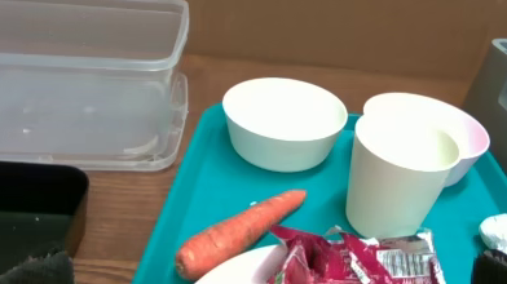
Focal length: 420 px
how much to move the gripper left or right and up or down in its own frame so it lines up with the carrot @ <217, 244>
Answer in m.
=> It's 0.035 meters to the left and 0.121 meters down in the gripper's frame.
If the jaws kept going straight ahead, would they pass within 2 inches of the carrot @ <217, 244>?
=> Nope
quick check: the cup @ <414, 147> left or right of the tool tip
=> Should be right.
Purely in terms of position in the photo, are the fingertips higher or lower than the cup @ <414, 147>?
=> In the photo, the fingertips appear lower than the cup @ <414, 147>.
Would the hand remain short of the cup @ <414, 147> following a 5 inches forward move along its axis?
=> Yep
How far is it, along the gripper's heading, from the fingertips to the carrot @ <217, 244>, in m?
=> Roughly 0.137 meters.
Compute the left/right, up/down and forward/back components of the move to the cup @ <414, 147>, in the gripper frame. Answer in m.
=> In the end effector's own frame, reaching the cup @ <414, 147> takes a move of 0.113 meters to the right, 0.096 meters down and 0.218 meters forward.
